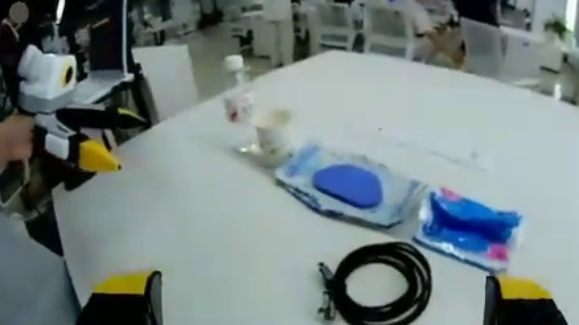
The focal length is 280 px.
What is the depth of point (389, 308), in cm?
24.0
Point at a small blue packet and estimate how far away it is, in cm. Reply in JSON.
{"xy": [476, 234], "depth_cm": 30.2}
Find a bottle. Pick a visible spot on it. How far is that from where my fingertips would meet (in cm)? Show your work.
Where the fingertips would meet: pixel (340, 266), depth ≈ 12.8 cm
Bottle: pixel (238, 99), depth ≈ 46.1 cm
Ahead = object depth − fingertip depth = 46.1 − 12.8 = 33.3 cm
Right of the fingertips ≈ -14.6 cm
Down from the fingertips ≈ -14.6 cm
Straight-line distance = √(ahead² + right² + down²) = √(33.3² + (-14.6)² + (-14.6)²) = 39.2 cm
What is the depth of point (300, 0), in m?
3.332
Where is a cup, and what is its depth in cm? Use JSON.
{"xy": [279, 126], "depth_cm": 42.4}
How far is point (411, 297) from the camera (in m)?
0.246
